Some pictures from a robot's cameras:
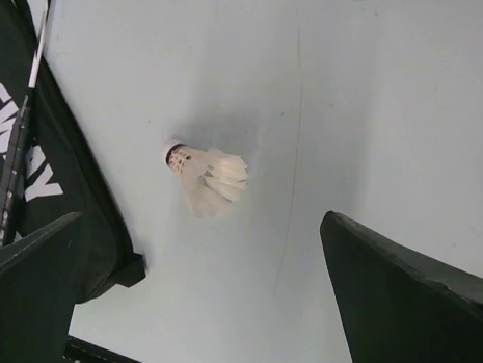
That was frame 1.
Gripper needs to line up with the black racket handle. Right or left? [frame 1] Left
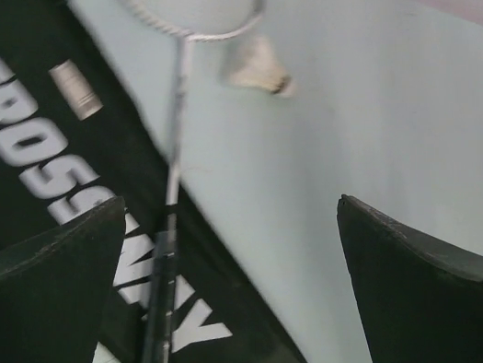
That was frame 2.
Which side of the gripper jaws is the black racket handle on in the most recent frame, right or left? Left
